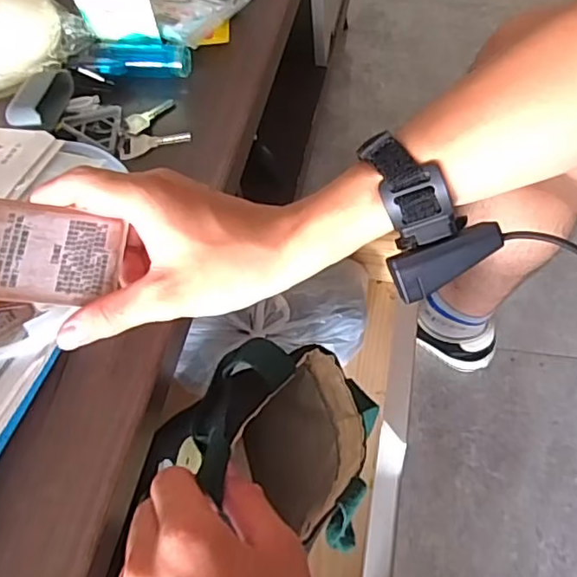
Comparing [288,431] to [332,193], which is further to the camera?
[288,431]

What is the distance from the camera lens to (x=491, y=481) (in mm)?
760

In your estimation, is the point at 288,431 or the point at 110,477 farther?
the point at 288,431

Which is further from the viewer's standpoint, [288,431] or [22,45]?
[22,45]

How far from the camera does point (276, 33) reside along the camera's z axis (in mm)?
575

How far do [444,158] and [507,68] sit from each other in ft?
0.194

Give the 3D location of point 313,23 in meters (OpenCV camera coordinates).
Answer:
(0.040, -0.437, 0.906)

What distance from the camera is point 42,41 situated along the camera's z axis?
51.5 cm

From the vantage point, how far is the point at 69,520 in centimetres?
37.8

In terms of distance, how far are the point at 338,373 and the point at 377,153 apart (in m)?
0.186

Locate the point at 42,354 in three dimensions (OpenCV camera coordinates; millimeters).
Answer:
(-153, 37, 399)

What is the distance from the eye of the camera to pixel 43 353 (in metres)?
0.400

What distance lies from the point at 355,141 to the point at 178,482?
0.812m

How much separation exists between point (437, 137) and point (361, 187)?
50mm

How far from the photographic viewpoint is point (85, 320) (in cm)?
33.4

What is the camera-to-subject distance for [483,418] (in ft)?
2.604

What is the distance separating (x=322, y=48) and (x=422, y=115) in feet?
2.227

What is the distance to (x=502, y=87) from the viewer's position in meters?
0.292

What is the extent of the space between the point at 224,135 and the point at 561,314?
23.08 inches

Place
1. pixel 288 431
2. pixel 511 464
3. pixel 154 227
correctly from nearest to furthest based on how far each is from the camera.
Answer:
pixel 154 227, pixel 288 431, pixel 511 464

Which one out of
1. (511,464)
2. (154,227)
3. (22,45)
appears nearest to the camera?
(154,227)

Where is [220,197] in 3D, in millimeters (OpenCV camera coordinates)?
(-38, -53, 332)

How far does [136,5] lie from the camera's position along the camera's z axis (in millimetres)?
496
